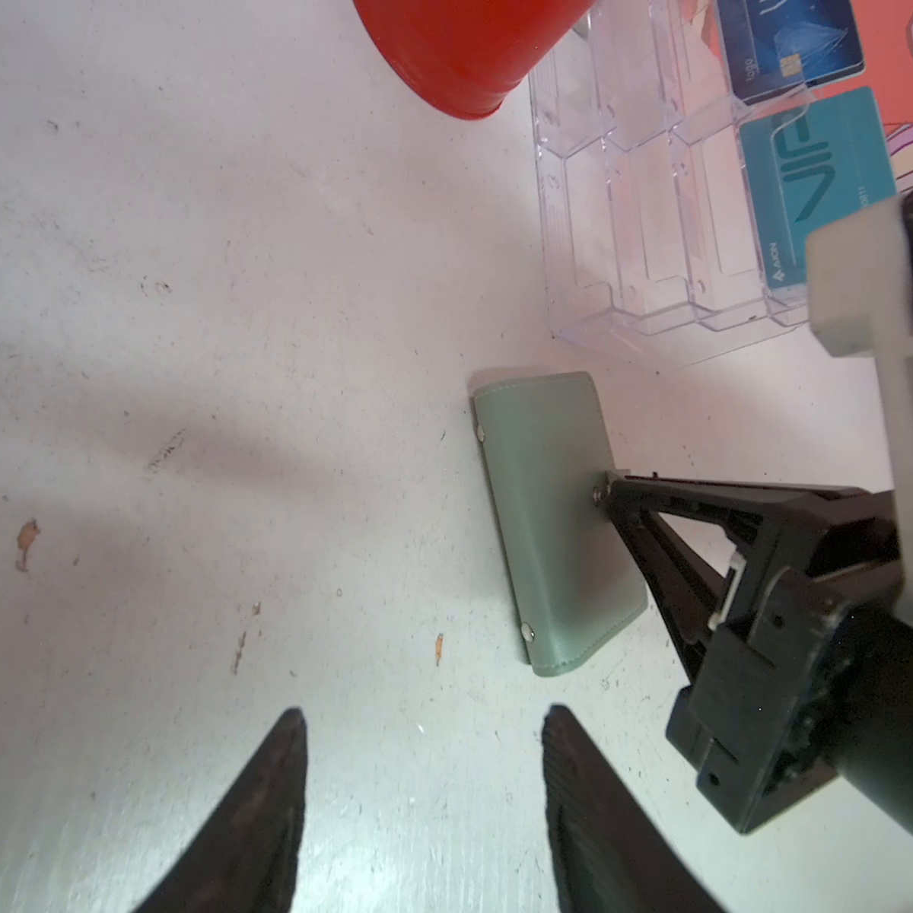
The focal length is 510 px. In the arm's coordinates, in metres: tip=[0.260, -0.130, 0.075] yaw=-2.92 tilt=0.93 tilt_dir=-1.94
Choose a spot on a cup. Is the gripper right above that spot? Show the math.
Cup: at (466, 49)
Spot straight below the gripper: (281, 694)
Offset right in the picture ≈ 0.046 m
Offset up in the picture ≈ 0.222 m
Picture right, in the arm's axes = (cos(yaw), sin(yaw)) = (cos(-2.92), sin(-2.92)) = (-0.976, -0.220)
Picture up, in the arm's axes = (-sin(yaw), cos(yaw)) = (0.220, -0.976)
Move = offset right × picture right + offset up × picture up = 0.046 × (-0.976, -0.220) + 0.222 × (0.220, -0.976) = (0.004, -0.227) m
Target = tip + move = (0.260, -0.130) + (0.004, -0.227) = (0.264, -0.357) m
Distance to move = √(0.004² + (-0.227)²) = 0.227 m
Lined up (within 0.02 m)? 0.227 ≥ 0.02, so no
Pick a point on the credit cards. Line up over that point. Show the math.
Credit cards: at (822, 157)
Spot straight below the gripper: (281, 694)
Offset right in the picture ≈ 0.206 m
Offset up in the picture ≈ 0.211 m
Picture right, in the arm's axes = (cos(yaw), sin(yaw)) = (cos(-2.92), sin(-2.92)) = (-0.976, -0.220)
Picture up, in the arm's axes = (-sin(yaw), cos(yaw)) = (0.220, -0.976)
Move = offset right × picture right + offset up × picture up = 0.206 × (-0.976, -0.220) + 0.211 × (0.220, -0.976) = (-0.155, -0.251) m
Target = tip + move = (0.260, -0.130) + (-0.155, -0.251) = (0.105, -0.381) m
Distance to move = √((-0.155)² + (-0.251)²) = 0.295 m
Lined up before moving (within 0.02 m)? 0.295 ≥ 0.02, so no
